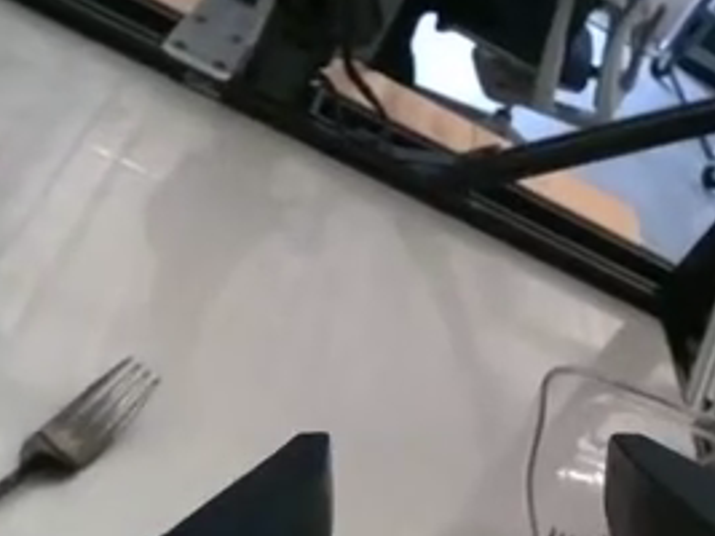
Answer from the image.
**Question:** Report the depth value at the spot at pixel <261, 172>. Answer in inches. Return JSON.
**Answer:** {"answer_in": 25.8}

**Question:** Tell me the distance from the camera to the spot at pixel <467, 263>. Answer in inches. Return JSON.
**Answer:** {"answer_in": 27.2}

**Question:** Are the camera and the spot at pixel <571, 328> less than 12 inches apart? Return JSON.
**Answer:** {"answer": false}

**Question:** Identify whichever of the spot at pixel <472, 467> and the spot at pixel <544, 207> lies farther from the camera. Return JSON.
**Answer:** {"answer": "spot at pixel <544, 207>"}

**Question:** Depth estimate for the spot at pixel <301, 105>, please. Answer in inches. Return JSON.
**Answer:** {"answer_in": 26.5}

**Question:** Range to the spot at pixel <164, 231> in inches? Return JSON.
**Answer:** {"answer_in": 21.4}

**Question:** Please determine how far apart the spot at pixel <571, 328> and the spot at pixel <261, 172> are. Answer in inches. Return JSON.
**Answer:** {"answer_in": 10.8}

